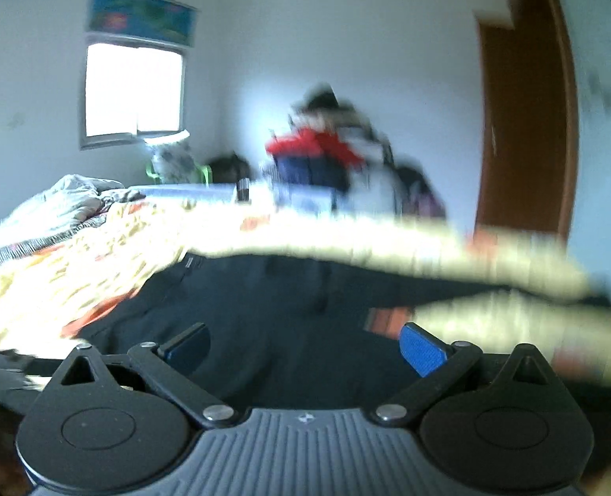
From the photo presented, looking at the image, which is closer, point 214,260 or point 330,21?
point 214,260

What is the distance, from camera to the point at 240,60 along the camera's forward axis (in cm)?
267.8

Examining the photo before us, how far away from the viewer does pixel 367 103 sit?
7.648ft

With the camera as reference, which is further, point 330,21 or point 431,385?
point 330,21

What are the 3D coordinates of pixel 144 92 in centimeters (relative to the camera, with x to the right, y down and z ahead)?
(-145.9, -143.2, 212.7)

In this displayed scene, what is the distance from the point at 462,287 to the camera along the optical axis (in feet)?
1.408

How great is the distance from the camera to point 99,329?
1.009ft

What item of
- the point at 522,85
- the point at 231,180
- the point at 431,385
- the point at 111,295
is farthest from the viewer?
the point at 231,180

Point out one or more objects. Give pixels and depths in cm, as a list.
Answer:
- crumpled grey blanket (61, 206): 89.5 cm
- pants (270, 308): 35.3 cm

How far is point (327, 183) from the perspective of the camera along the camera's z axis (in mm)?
1969

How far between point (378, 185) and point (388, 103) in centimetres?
83.7

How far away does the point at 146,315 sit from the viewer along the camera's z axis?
1.154 feet

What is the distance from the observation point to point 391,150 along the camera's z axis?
2.351m

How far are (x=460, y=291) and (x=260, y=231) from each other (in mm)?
478

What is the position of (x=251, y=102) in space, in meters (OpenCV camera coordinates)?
(-0.555, -1.520, 2.782)

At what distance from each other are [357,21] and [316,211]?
220.5 cm

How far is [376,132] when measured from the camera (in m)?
2.365

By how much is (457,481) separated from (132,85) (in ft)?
9.544
